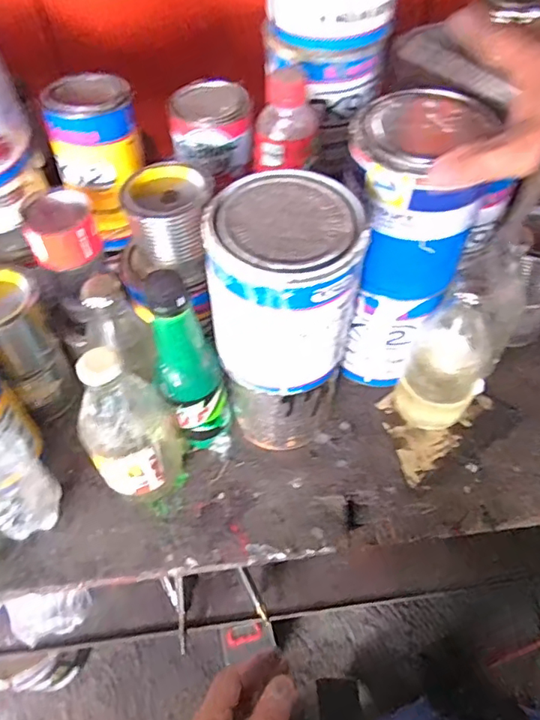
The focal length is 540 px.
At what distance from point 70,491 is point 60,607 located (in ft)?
1.468

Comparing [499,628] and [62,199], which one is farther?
[499,628]

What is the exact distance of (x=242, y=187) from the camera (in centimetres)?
34.9

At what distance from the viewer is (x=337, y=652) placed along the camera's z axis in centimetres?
121.4

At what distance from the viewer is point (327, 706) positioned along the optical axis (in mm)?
1128

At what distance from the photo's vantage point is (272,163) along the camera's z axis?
452 mm

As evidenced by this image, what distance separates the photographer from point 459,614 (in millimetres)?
1257

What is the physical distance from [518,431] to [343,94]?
354mm

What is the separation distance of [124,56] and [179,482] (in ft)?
2.318

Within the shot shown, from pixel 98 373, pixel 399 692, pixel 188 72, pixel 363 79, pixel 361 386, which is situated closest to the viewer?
pixel 98 373

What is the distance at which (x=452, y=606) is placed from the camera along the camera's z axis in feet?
4.138

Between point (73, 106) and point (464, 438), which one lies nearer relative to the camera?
point (73, 106)

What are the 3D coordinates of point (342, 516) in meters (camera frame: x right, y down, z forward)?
(0.064, 0.138, 0.473)

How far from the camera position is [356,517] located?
478 millimetres

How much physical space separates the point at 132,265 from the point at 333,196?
204 millimetres

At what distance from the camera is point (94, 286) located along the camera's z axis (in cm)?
41.2

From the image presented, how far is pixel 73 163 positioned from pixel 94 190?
2.7cm

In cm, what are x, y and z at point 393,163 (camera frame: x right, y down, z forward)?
(8.2, -13.1, 35.5)

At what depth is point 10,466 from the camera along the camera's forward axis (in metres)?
0.469

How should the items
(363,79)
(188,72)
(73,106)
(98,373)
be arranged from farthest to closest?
(188,72), (363,79), (73,106), (98,373)

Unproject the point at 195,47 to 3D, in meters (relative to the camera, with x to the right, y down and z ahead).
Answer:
(-0.120, -0.504, 0.863)

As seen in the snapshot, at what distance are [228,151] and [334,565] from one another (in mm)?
781
